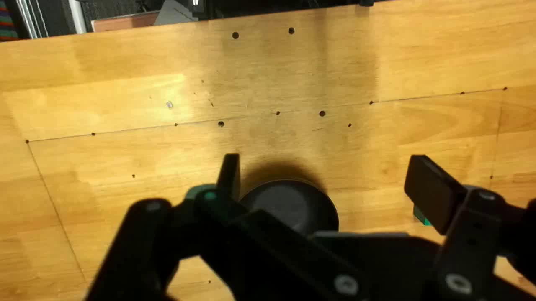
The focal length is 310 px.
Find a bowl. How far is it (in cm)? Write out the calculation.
Position in the image: (293, 202)
Opposite edges: (256, 187), (338, 223)
Span in the image = √((338 − 256)² + (223 − 187)²) = 90 px
Physical span ≈ 14.8 cm
Distance from the camera = focal length × physical span ÷ span in the image = 310 × 14.8 ÷ 90 = 51.0 cm
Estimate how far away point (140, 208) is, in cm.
10.3
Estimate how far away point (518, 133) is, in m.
0.513
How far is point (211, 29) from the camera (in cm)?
45.2
